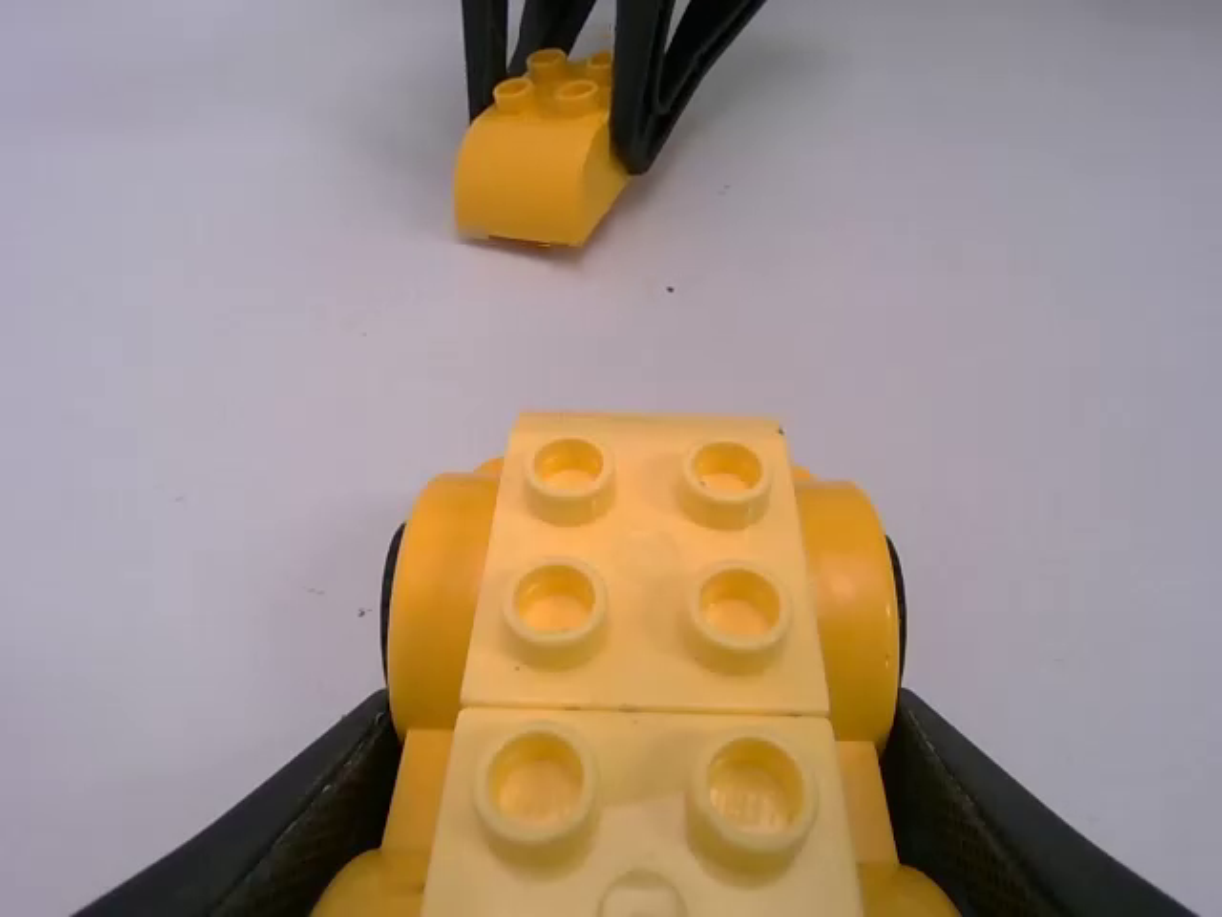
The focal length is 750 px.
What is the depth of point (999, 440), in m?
0.135
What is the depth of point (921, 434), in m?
0.136
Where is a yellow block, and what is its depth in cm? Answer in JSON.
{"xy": [541, 176], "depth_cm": 16.4}
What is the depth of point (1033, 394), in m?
0.142
